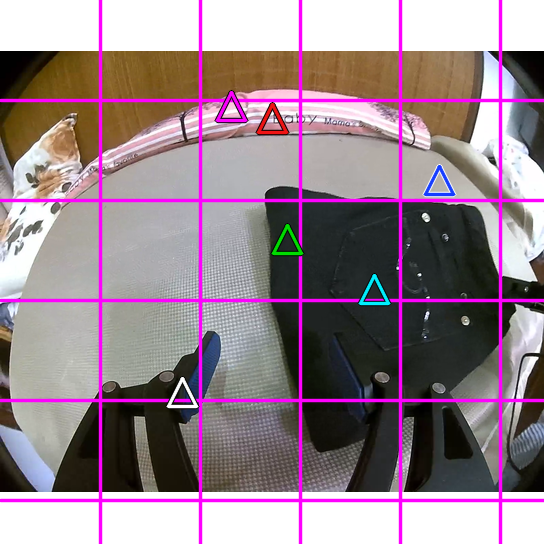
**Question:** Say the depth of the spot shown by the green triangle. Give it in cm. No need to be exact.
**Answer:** 19 centimeters

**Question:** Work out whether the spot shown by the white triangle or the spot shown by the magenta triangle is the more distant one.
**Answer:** the spot shown by the magenta triangle

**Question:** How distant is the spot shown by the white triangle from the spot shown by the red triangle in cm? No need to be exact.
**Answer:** 46 centimeters

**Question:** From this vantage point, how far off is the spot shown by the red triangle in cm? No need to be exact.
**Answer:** 34 centimeters

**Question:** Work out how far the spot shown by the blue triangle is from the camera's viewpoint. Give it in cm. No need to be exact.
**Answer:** 32 centimeters

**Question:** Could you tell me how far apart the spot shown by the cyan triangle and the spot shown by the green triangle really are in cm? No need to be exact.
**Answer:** 9 centimeters

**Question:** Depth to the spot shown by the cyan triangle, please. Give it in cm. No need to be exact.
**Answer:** 16 centimeters

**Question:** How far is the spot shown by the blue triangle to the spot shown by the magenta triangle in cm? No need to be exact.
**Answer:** 48 centimeters

